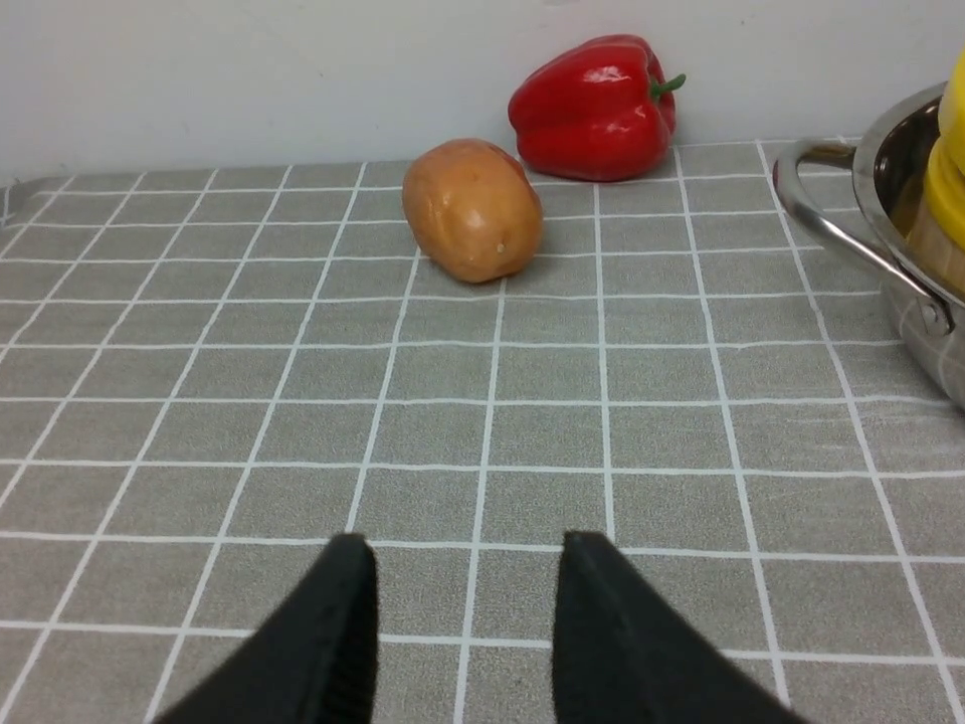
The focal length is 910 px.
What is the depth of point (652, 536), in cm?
30.9
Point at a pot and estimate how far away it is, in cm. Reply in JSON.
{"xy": [955, 371], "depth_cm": 32.4}
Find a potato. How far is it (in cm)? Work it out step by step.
Position in the image: (473, 210)
Opposite edges: (416, 239), (530, 183)
Size in pixels = sqrt((530 - 416)^2 + (239 - 183)^2) = 127 px
Real size: about 6.0 cm
Depth = focal length * real size / size in pixels = 910 * 6.0 / 127 = 43.0 cm
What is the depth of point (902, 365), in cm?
36.8
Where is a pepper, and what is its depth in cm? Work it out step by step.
Position in the image: (593, 106)
Opposite edges: (516, 137), (672, 91)
Size in pixels = sqrt((672 - 516)^2 + (137 - 91)^2) = 163 px
Real size: about 8.8 cm
Depth = focal length * real size / size in pixels = 910 * 8.8 / 163 = 49.1 cm
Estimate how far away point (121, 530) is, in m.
0.332
